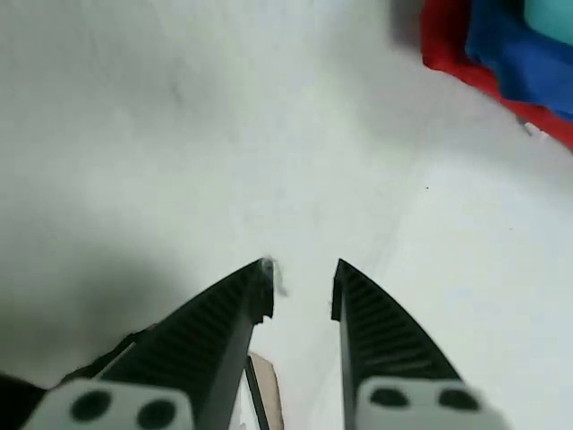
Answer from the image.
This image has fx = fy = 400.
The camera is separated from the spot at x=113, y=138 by twenty centimetres.
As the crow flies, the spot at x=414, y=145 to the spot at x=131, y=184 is fifteen centimetres.
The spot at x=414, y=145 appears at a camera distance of twenty-one centimetres.
